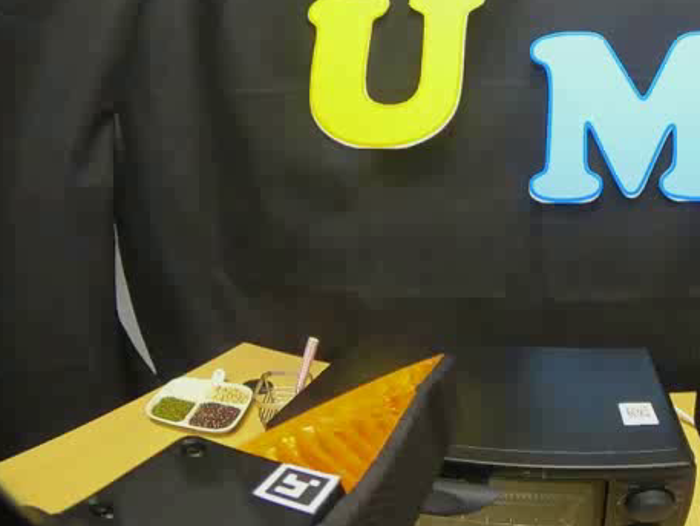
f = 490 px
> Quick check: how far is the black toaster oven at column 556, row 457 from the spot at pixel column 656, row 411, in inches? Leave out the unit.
4.5
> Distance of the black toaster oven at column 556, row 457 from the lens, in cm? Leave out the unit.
33.1
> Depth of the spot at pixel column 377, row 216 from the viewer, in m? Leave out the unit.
0.783
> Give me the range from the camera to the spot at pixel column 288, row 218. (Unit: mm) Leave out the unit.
848
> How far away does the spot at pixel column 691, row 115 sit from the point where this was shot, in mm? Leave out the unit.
549
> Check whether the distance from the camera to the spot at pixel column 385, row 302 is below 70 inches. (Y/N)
Y
